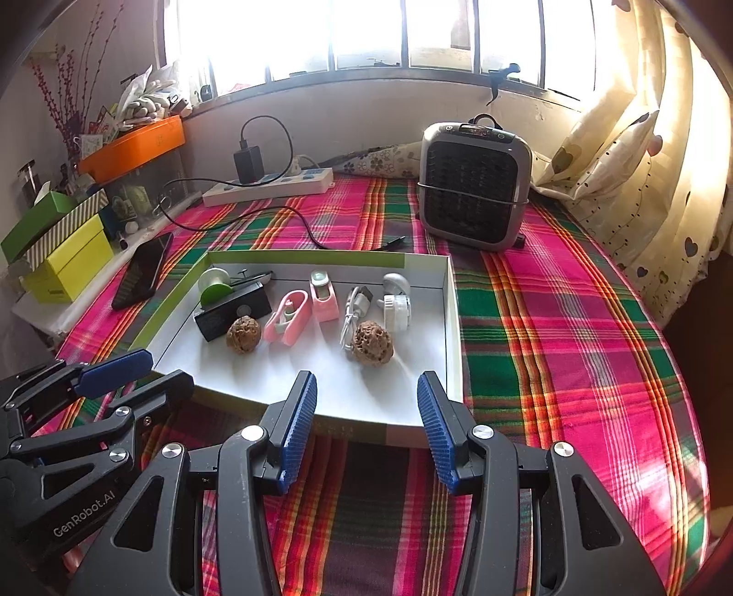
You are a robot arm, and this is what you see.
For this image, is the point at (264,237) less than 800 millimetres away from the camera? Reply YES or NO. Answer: YES
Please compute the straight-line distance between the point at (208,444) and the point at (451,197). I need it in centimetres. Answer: 30.7
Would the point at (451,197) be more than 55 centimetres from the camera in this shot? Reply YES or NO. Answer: NO
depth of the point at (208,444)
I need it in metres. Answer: 0.152
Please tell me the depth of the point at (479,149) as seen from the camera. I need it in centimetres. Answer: 22.3
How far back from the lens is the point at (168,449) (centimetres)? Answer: 6.2
